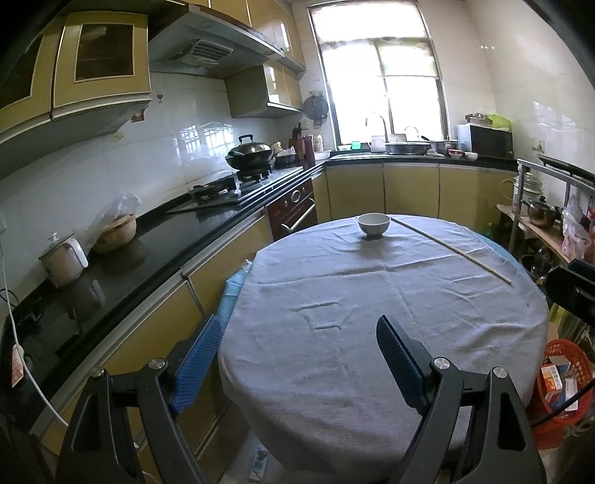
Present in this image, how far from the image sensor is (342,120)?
6.246ft

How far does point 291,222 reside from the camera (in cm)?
102.5

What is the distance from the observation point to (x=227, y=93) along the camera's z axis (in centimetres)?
129.4

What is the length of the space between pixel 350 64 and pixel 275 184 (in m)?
1.707

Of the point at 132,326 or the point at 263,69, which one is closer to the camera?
the point at 132,326

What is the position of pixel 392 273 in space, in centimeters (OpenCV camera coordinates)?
(24.2, 4.5, 54.2)

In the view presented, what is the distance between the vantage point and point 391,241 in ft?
2.255

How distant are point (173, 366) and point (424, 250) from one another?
688 mm

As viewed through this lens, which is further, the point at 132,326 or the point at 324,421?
the point at 132,326

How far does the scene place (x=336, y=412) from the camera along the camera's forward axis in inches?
10.65

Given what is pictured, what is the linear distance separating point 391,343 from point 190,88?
5.030 feet

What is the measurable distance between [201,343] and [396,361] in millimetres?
87

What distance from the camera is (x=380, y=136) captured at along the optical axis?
168.1cm

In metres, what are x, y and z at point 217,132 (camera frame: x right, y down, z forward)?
(-0.528, -0.817, 1.295)

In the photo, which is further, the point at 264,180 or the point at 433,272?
the point at 264,180

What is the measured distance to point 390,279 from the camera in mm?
524

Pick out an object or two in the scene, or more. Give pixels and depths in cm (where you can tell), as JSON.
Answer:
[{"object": "long thin wooden stick", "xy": [452, 248], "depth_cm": 57.9}, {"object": "grey cloth", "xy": [372, 298], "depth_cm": 48.0}, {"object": "white bowl", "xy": [373, 225], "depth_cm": 69.2}, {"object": "black counter", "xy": [111, 275], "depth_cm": 42.9}, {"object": "metal shelf rack", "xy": [517, 201]}, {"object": "red basket", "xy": [565, 376]}]

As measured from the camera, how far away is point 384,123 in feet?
5.224
